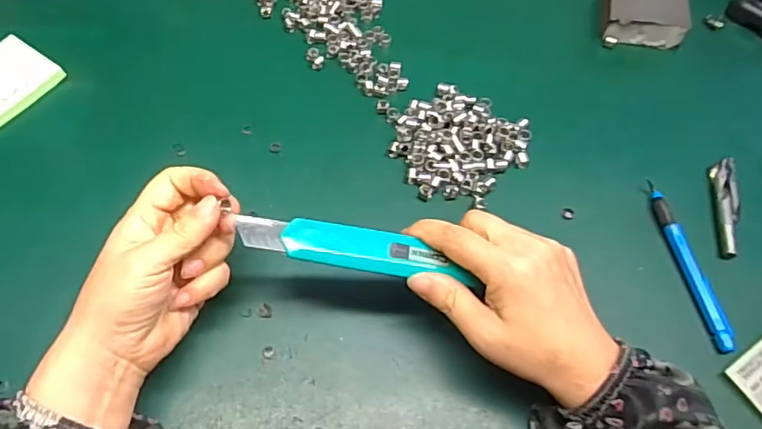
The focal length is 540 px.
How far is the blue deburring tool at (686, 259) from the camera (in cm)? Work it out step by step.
Edges: (649, 183), (730, 354)
Physical span across the view ≈ 12.8 cm
Apparent span = √((730 - 649)² + (354 - 183)²) = 189 px
Depth = focal length × physical span / apparent span = 540 × 12.8 / 189 = 36.6 cm
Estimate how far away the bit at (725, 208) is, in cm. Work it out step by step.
Edges: (720, 159), (734, 258)
Physical span across the view ≈ 7.3 cm
Apparent span = √((734 - 720)² + (258 - 159)²) = 100 px
Depth = focal length × physical span / apparent span = 540 × 7.3 / 100 = 39.4 cm
